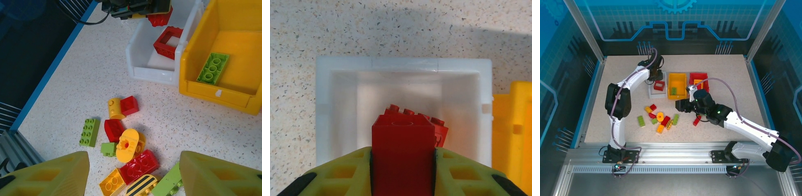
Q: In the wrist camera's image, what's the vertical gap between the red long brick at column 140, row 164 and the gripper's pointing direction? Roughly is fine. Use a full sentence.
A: From the hand camera's perspective, the red long brick at column 140, row 164 is offset from the gripper centerline by 15cm down.
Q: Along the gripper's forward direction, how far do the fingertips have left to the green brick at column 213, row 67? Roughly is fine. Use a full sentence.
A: The approach-axis offset between the TCP and the green brick at column 213, row 67 is 21cm.
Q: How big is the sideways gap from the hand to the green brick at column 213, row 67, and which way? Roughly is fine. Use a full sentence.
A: Measured left/right from the fingertips, the green brick at column 213, row 67 sits 14cm right.
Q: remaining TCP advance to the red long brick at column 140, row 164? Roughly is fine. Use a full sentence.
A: Looking down the gripper's axis, the fingertips are behind the red long brick at column 140, row 164 by 13cm.
